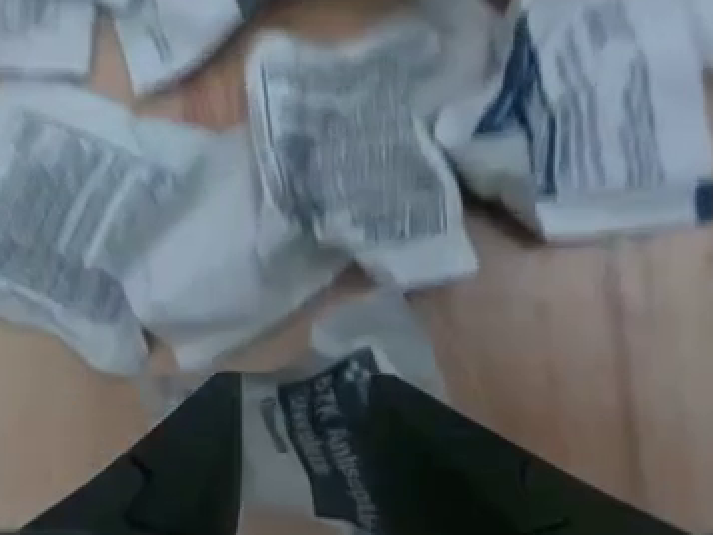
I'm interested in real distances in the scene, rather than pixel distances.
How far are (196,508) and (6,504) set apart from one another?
0.076 metres

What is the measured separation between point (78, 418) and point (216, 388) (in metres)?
0.038

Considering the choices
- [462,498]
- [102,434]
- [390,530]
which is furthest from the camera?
[102,434]

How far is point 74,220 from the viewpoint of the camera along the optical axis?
118mm

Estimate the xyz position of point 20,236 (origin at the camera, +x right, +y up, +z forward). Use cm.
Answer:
(-6.5, 0.6, 11.7)

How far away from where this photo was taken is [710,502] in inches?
4.39

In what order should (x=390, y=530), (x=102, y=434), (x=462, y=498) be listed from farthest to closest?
(x=102, y=434) > (x=390, y=530) > (x=462, y=498)

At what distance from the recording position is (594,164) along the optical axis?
0.114 metres

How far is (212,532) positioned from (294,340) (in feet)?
0.163

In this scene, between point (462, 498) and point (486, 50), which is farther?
point (486, 50)

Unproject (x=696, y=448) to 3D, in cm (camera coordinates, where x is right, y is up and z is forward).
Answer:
(5.3, -2.9, 11.3)

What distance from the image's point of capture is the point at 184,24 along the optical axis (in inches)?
4.78

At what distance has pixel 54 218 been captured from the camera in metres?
0.118

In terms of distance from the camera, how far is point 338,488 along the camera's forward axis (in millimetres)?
113

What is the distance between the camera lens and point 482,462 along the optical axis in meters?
0.076

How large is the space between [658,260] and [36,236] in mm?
111

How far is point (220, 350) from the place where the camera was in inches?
4.61

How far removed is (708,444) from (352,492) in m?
0.057

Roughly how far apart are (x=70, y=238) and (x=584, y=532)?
0.321ft

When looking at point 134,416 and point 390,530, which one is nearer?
point 390,530

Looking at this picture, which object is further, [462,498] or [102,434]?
[102,434]

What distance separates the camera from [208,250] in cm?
11.2

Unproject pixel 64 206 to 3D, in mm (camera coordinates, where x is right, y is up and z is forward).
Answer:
(-56, 12, 118)
